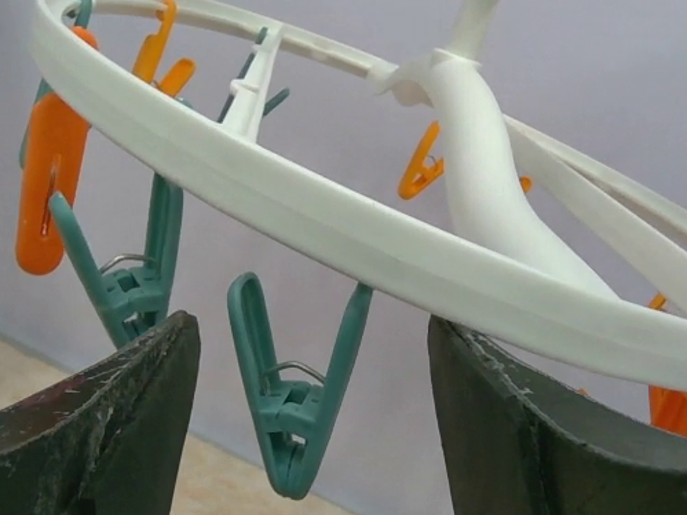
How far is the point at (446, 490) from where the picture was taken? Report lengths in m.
0.656

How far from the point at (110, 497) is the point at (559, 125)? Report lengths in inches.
20.2

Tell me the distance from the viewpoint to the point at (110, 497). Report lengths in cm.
8.6

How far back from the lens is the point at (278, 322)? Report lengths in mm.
649

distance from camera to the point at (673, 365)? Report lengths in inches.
5.0

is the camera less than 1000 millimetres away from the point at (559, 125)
yes

